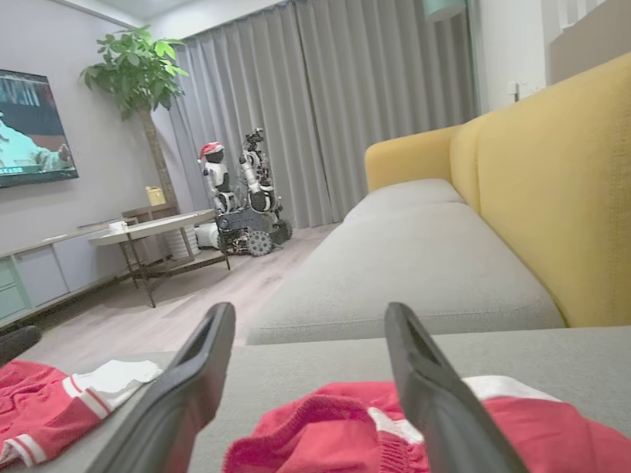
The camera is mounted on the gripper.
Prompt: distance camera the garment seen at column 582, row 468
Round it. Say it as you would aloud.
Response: Seventeen centimetres

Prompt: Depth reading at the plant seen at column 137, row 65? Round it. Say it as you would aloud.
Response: Three hundred twenty-two centimetres

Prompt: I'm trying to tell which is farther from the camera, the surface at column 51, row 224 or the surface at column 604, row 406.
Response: The surface at column 51, row 224

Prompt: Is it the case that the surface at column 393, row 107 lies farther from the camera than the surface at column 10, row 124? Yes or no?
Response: Yes

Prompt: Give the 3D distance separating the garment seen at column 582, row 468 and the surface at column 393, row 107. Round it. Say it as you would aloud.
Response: Three hundred seventy-one centimetres

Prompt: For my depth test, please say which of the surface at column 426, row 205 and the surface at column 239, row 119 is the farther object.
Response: The surface at column 239, row 119

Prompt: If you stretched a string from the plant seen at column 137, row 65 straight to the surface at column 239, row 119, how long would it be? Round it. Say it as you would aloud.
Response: One hundred five centimetres

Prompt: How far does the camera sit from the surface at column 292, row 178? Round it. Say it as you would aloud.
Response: Three hundred ninety-six centimetres

